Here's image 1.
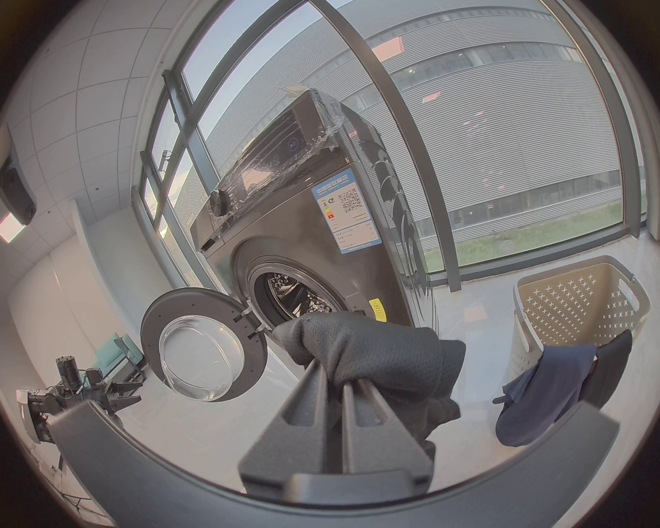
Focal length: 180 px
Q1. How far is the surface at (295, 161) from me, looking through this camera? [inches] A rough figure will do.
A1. 9 inches or so.

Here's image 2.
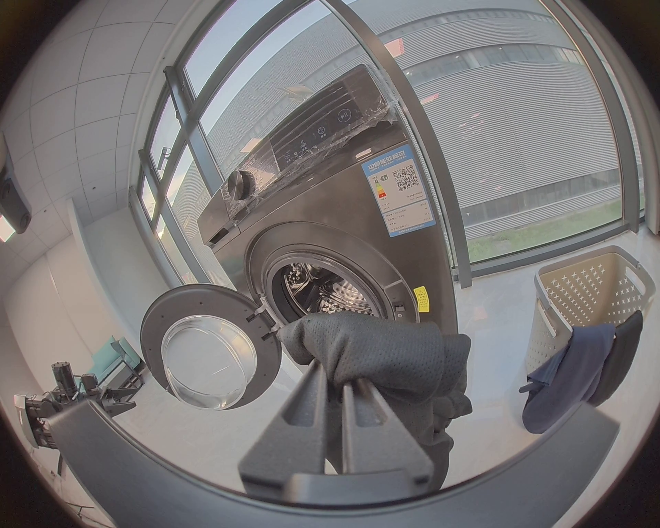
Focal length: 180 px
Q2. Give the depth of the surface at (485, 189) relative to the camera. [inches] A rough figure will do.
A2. Roughly 28 inches.

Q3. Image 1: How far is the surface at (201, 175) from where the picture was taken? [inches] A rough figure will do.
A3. Maybe 50 inches.

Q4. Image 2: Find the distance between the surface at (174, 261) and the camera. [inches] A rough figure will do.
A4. 106 inches, roughly.

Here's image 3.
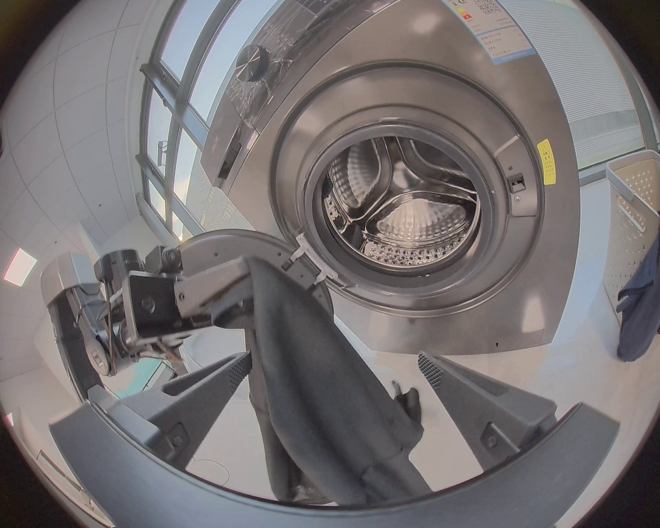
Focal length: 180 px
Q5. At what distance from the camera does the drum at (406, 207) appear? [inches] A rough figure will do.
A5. The depth is 21 inches.

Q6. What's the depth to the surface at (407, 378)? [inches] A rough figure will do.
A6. About 19 inches from the camera.

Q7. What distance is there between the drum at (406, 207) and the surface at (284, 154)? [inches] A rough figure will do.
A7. 16 inches or so.

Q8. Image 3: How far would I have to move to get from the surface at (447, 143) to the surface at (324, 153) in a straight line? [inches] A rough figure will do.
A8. Estimated: 6 inches.

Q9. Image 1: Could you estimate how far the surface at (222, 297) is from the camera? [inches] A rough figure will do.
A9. I'd say 20 inches.

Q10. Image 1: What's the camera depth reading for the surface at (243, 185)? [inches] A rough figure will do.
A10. The depth is 12 inches.

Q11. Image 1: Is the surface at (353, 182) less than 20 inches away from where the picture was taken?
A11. yes

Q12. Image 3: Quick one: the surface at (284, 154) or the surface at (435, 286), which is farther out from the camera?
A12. the surface at (435, 286)

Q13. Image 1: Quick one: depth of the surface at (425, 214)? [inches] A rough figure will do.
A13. I'd say 34 inches.

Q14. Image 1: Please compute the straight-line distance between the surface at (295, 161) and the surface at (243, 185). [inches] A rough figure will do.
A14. About 5 inches.

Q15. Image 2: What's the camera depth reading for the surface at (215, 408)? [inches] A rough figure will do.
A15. It's roughly 15 inches from the lens.

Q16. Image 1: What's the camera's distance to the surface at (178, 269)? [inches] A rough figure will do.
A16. Somewhere near 119 inches.

